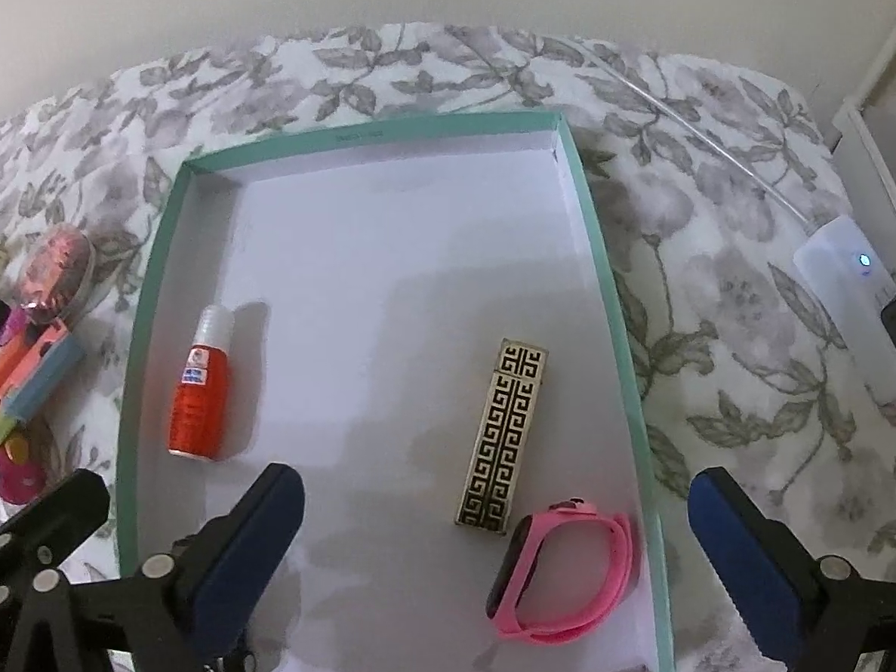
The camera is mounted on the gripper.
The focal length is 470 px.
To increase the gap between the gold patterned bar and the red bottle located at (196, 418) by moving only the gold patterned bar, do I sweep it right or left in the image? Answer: Right.
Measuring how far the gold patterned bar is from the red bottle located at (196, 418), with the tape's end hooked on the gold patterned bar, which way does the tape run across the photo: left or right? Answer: Left.
